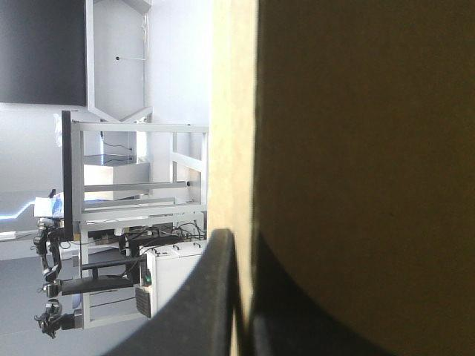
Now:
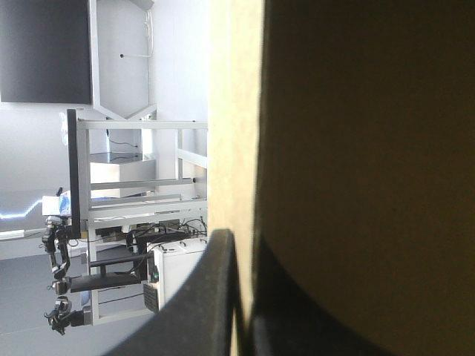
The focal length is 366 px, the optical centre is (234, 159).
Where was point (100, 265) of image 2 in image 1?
[92, 268]
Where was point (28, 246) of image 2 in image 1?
[19, 248]
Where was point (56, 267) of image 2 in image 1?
[47, 269]
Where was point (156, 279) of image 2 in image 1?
[149, 283]
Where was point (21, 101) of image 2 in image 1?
[15, 101]
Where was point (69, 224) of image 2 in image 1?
[61, 226]
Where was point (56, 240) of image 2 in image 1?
[48, 242]
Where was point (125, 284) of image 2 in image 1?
[118, 287]
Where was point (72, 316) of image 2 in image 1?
[63, 319]
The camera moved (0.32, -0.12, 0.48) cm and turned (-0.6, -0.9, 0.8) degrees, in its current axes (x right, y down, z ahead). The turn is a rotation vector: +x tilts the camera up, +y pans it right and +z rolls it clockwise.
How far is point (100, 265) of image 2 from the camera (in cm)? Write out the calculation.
In image 1: (92, 268)
Lens distortion: small
Without the rotation = (92, 268) rotated by (0.6, 0.9, -0.8) degrees = (100, 265)
Parallax in x = 100 - 100 = 0 px, too small to triangulate
Estimated depth ≈ 264.4 cm
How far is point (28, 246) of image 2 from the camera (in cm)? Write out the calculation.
In image 1: (19, 248)
Lens distortion: small
Without the rotation = (19, 248) rotated by (0.6, 0.9, -0.8) degrees = (28, 246)
Parallax in x = 28 - 28 = 0 px, too small to triangulate
Estimated depth ≈ 478.4 cm
